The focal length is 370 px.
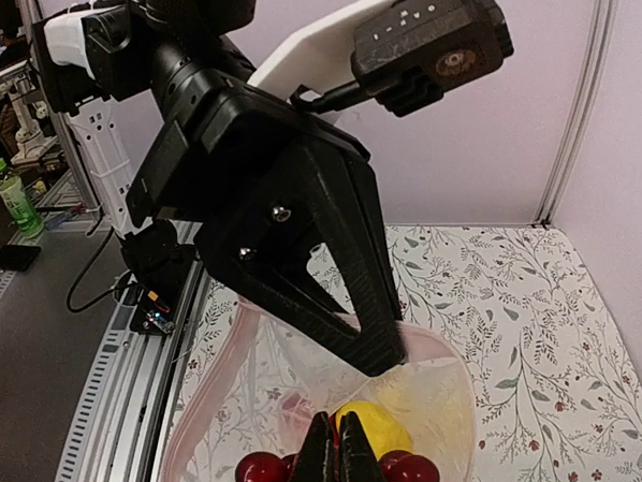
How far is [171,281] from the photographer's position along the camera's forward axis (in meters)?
0.563

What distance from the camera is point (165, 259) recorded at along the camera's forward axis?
1.732 feet

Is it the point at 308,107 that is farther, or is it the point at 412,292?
the point at 412,292

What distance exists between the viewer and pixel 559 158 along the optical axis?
63.3 centimetres

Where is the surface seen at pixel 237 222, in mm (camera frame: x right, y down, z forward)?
(-29, -6, 127)

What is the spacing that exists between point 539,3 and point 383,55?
1.944ft

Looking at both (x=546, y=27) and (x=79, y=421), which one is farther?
(x=546, y=27)

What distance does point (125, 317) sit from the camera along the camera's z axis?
546 mm

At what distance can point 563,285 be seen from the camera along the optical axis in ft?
1.847

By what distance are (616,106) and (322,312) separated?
0.667 m

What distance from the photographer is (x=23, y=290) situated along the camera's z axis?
58.7 cm

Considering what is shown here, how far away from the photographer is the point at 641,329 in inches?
16.54

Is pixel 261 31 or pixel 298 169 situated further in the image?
pixel 261 31

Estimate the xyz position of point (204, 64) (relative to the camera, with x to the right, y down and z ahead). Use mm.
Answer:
(-55, -82, 151)

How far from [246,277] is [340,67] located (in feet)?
0.285

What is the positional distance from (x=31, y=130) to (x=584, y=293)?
1654 mm

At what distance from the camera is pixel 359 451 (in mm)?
72

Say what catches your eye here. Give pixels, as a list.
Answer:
- grapes [263, 475]
